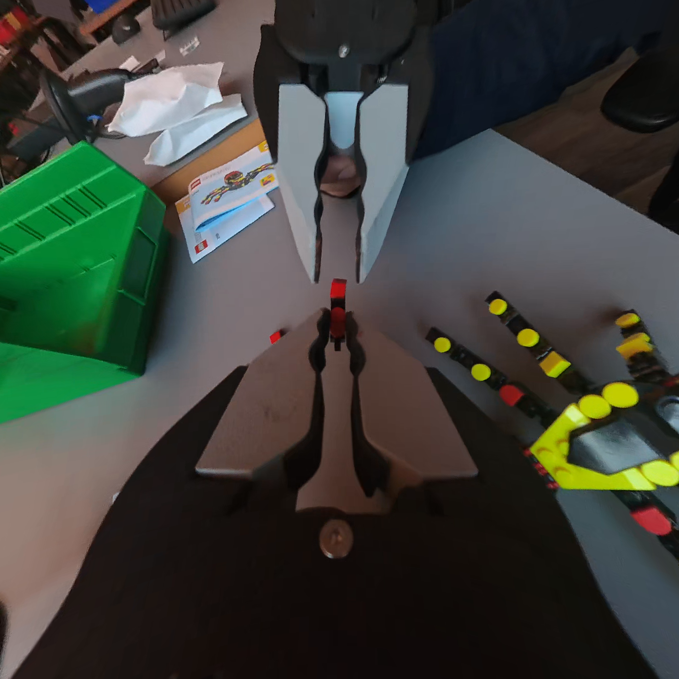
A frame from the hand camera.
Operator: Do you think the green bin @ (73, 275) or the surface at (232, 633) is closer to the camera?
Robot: the surface at (232, 633)
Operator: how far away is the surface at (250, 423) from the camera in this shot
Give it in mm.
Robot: approximately 76 millimetres
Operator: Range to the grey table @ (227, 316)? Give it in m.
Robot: approximately 0.249 metres
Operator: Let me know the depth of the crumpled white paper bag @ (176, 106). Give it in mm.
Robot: approximately 310 millimetres
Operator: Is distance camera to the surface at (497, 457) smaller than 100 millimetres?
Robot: yep
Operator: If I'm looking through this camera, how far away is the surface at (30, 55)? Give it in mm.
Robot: approximately 3437 millimetres
